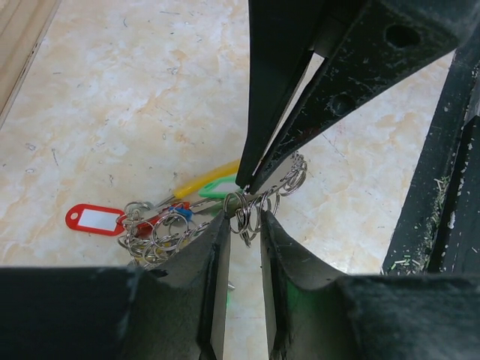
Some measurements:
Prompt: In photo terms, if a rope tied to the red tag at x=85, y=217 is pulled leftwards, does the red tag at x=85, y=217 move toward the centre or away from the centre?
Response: Away from the centre

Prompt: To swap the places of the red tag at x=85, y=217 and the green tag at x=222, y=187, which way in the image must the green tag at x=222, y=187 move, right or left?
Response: Left

